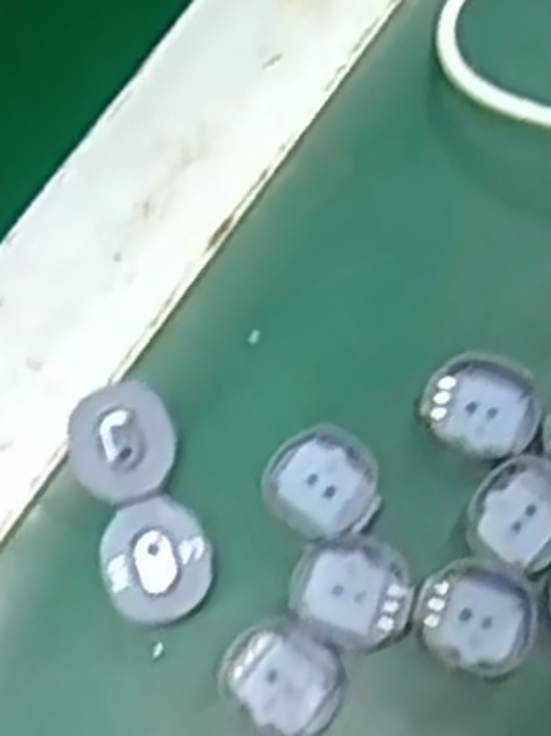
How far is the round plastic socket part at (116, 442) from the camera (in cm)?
32.9
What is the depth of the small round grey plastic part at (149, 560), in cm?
32.1
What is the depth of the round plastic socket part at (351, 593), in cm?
31.8
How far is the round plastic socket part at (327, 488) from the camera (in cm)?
33.0
